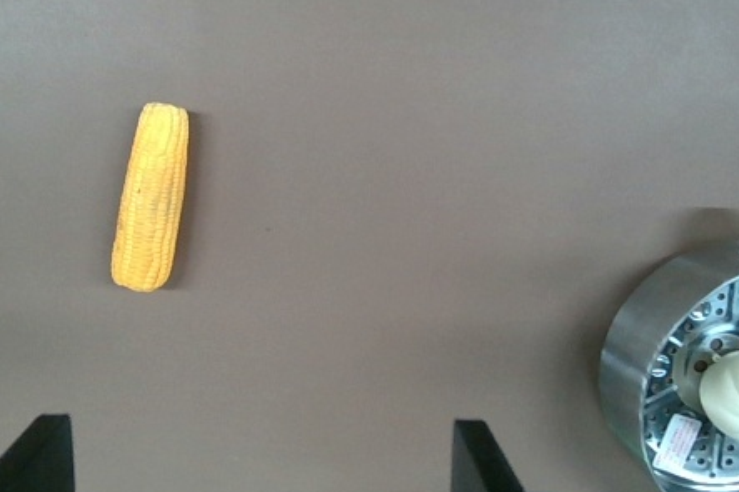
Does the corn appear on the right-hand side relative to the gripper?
No.

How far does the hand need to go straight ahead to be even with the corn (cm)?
The along-axis distance from the fingertips to the corn works out to 35.2 centimeters.

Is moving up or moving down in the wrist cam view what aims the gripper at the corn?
As shown by the wrist cam, the gripper reaches the corn in aim by moving up.

